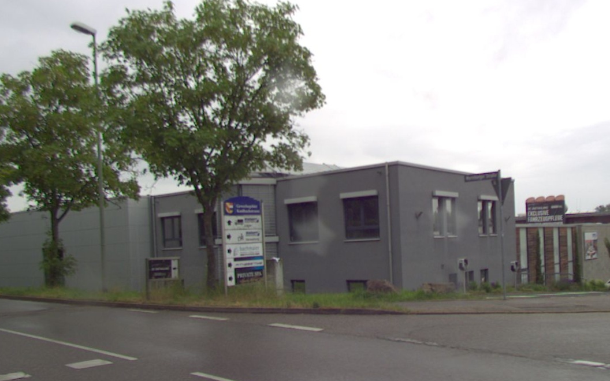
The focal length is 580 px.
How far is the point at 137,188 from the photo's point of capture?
2391cm

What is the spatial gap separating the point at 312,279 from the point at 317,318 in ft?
48.6

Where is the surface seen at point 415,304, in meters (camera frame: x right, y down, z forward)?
(2.89, 2.90, 14.71)

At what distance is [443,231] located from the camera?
26.7 meters

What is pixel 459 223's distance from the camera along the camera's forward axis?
91.7ft

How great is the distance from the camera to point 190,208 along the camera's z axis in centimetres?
3355

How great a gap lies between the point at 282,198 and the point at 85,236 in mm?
16165

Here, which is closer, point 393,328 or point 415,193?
point 393,328

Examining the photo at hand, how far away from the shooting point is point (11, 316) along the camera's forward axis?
15.3 m

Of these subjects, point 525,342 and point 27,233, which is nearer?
point 525,342

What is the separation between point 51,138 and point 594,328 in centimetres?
2046

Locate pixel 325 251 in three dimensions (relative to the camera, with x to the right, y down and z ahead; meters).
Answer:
(1.00, 2.76, 26.73)

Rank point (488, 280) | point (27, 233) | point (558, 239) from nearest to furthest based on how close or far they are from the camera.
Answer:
point (488, 280) < point (558, 239) < point (27, 233)

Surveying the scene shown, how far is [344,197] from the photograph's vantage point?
25.8 m

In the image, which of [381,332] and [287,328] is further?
[287,328]

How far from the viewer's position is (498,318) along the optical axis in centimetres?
1113

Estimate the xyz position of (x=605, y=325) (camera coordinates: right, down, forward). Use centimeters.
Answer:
(539, 235, 971)

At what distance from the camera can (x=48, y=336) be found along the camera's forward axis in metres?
11.2

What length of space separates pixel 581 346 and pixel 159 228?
30544mm

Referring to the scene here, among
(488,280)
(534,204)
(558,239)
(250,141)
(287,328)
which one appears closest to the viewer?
(287,328)

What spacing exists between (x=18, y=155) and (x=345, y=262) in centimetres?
1363

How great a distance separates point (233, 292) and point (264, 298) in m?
0.82

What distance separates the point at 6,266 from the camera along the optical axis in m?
46.0
